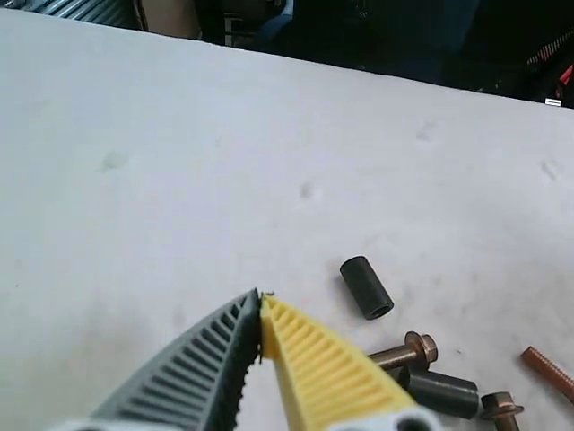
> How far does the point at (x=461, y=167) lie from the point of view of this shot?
0.345 m
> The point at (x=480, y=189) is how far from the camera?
0.328 m
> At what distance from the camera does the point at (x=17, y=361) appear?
0.198 m
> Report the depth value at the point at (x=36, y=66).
0.382 m
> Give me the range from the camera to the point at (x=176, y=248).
0.256 m
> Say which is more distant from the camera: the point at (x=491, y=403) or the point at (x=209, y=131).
the point at (x=209, y=131)
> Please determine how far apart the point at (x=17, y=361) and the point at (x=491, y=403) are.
0.233 m
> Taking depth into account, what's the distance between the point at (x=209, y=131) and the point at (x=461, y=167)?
0.216 m
